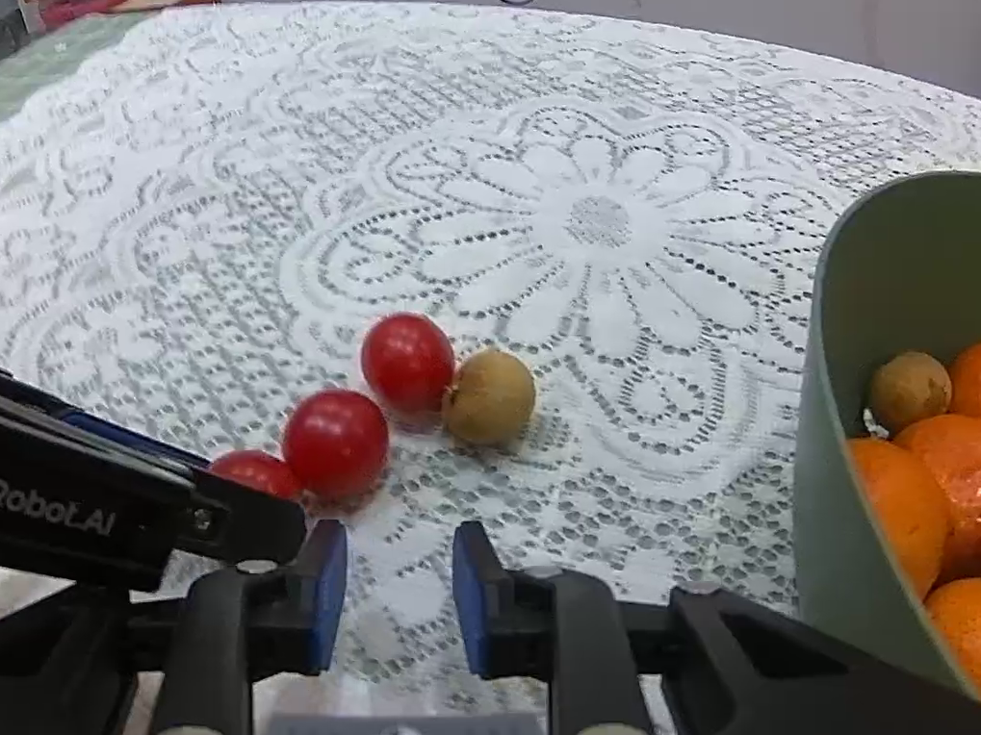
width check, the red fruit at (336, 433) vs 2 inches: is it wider no
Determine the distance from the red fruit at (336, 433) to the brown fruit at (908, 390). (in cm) I'd say 16.5 centimetres.
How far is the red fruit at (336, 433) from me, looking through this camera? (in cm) It's roughly 19.6 centimetres from the lens.
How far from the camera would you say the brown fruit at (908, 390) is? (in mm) Roughly 169 millimetres.
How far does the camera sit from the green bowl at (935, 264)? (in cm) Somewhere near 16.9 centimetres.
